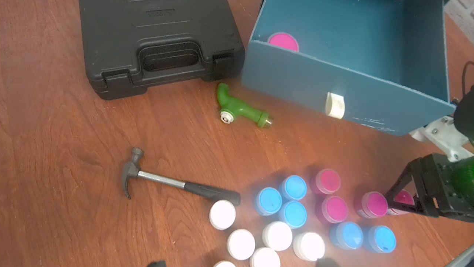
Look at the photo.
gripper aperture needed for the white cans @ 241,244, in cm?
Roughly 3.6 cm.

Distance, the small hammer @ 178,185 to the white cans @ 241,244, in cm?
I'd say 11.6 cm.

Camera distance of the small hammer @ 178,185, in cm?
Looks like 35.4 cm.

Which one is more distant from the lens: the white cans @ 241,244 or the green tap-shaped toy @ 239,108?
The green tap-shaped toy, it's more distant.

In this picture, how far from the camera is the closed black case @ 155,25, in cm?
I'd estimate 38.4 cm.

